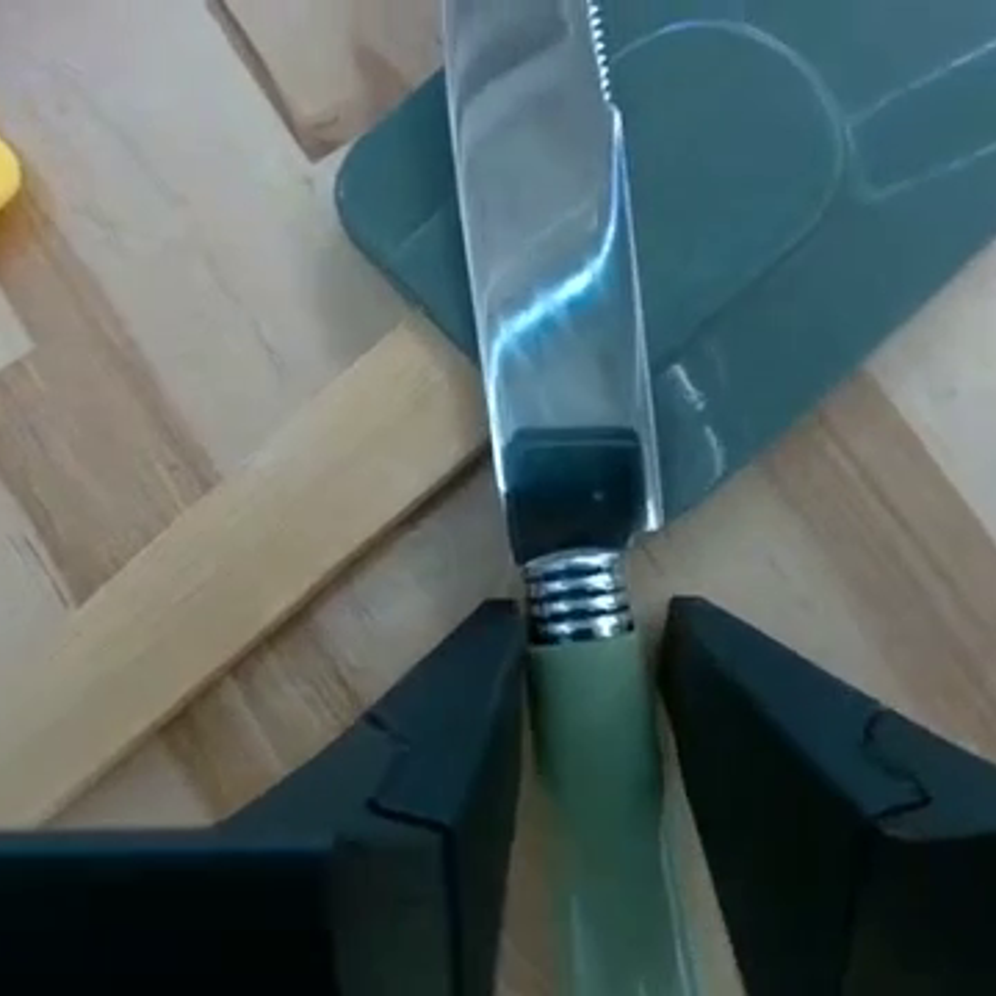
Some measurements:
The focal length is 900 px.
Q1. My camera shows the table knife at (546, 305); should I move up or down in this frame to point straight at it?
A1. up

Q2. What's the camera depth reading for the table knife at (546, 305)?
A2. about 89 mm

